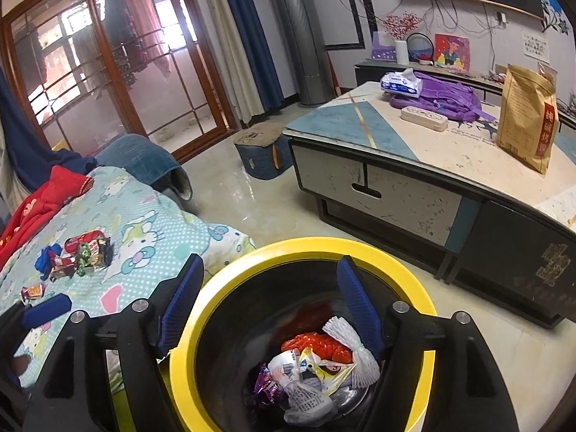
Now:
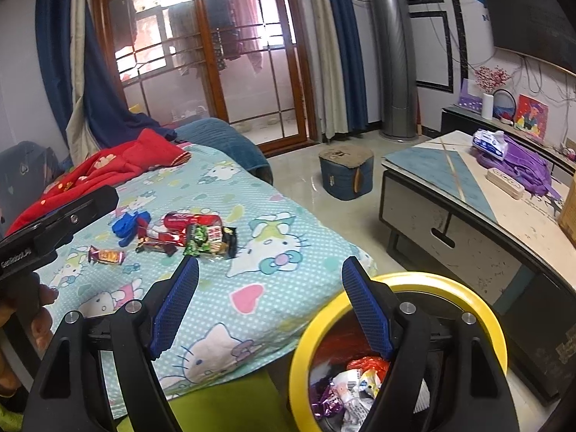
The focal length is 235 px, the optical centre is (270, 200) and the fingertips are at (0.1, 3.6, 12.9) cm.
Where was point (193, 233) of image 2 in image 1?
[81, 252]
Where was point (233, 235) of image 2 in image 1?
[107, 245]
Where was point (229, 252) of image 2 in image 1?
[105, 260]
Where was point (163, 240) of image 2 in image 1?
[65, 265]
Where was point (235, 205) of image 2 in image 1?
[115, 216]
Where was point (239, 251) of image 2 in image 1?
[114, 258]
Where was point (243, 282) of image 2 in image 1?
[108, 285]
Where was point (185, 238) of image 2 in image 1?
[77, 258]
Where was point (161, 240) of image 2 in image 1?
[64, 265]
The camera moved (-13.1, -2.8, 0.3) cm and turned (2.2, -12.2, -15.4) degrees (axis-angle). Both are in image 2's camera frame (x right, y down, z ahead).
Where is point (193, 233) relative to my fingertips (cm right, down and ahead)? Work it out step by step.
In image 1: (81, 252)
Lens distortion: too large to triangulate
Estimated depth: about 31.3 cm
Right of the camera: about -10.8 cm
Down from the camera: about 4.7 cm
From the fingertips = (right, down, depth) - fingertips = (-10.8, 4.7, 31.3) - (0.1, 3.6, 12.9) = (-10.9, 1.1, 18.4) cm
Would closing now pinch that exact spot? no
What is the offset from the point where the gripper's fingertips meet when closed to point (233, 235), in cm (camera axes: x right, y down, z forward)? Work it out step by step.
In image 1: (107, 245)
Lens distortion: too large to triangulate
Estimated depth: about 30.5 cm
Right of the camera: about -4.9 cm
Down from the camera: about 4.7 cm
From the fingertips = (right, down, depth) - fingertips = (-4.9, 4.7, 30.5) - (0.1, 3.6, 12.9) = (-5.0, 1.1, 17.6) cm
Would closing now pinch that exact spot? no
